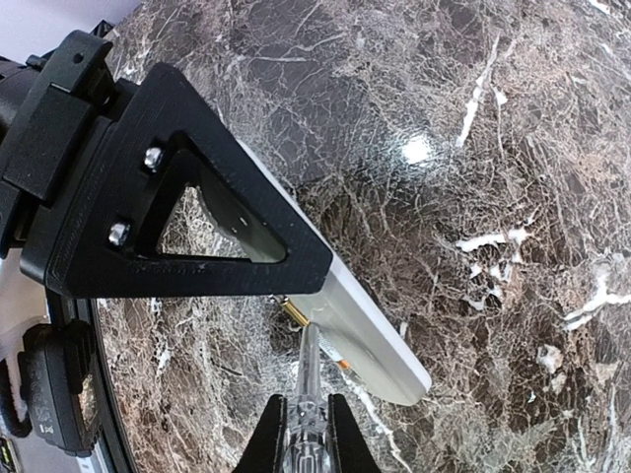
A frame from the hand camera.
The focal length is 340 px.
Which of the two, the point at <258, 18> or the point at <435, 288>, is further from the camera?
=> point at <258, 18>
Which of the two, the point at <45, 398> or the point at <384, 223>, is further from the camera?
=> point at <384, 223>
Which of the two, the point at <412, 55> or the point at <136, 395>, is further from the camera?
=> point at <136, 395>
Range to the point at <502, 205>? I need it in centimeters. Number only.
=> 15.5
